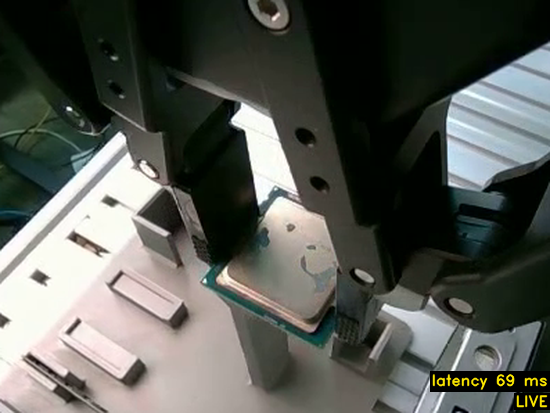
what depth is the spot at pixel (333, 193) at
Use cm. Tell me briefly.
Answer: Depth: 8.9 cm.
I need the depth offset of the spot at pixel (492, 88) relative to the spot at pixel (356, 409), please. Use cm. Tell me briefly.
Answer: About 15.7 cm further away.
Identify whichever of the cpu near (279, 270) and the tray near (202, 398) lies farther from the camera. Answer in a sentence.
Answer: The tray is further away.
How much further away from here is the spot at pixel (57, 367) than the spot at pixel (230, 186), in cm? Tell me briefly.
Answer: 20.4 cm.
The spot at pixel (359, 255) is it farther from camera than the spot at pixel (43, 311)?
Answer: no
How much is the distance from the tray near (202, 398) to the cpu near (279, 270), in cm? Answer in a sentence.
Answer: I'd say 23.4 cm.
